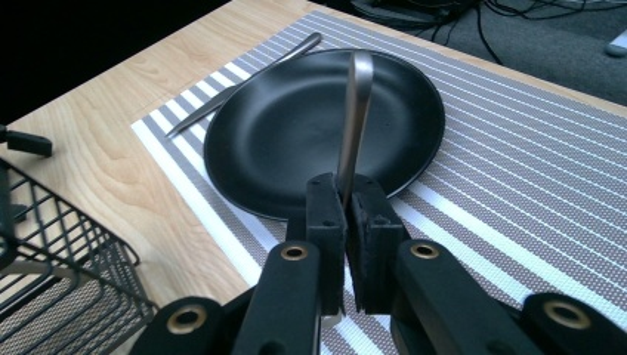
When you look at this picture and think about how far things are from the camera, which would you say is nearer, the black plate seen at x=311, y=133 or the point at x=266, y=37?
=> Comparing how far the black plate seen at x=311, y=133 and the point at x=266, y=37 are from the camera, the nearer is the black plate seen at x=311, y=133.
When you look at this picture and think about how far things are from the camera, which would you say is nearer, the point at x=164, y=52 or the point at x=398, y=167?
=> Comparing how far the point at x=164, y=52 and the point at x=398, y=167 are from the camera, the nearer is the point at x=398, y=167.
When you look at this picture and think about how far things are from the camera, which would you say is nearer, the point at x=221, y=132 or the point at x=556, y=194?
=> Comparing how far the point at x=221, y=132 and the point at x=556, y=194 are from the camera, the nearer is the point at x=556, y=194.
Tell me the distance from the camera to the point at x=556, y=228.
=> The distance from the camera to the point at x=556, y=228 comes out to 215 millimeters.
